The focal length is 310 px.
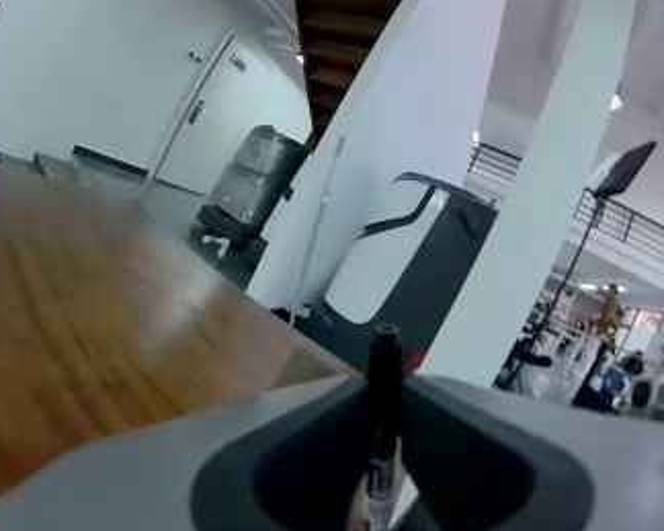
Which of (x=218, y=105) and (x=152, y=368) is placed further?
(x=218, y=105)

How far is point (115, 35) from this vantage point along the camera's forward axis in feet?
7.088

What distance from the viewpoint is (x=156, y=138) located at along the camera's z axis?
10.230ft

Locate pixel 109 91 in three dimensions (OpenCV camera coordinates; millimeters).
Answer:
(-2219, -1598, 2434)

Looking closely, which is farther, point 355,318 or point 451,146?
point 451,146

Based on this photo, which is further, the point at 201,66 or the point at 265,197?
the point at 201,66

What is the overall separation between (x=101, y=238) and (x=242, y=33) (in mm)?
3796

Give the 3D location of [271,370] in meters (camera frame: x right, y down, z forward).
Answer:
(-0.096, 0.165, 0.484)

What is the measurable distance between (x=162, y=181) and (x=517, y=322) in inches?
152.79

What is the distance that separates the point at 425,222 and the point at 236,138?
11.412 feet

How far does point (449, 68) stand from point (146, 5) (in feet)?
9.521

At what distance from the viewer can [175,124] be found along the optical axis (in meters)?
3.190

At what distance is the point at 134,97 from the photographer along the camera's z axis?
8.740ft

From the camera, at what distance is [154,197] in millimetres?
2806

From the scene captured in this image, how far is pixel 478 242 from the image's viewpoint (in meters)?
1.207

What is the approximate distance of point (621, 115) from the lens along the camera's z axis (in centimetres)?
354.5

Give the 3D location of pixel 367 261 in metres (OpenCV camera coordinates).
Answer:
(0.170, -0.018, 1.470)

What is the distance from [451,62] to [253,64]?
9.187ft

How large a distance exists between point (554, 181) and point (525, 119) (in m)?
4.850

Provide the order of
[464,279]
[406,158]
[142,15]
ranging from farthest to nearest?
[142,15]
[406,158]
[464,279]

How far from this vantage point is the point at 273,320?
0.663 meters

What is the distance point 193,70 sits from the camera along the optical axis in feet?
9.784

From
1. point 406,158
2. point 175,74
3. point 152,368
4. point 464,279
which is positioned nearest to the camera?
point 152,368
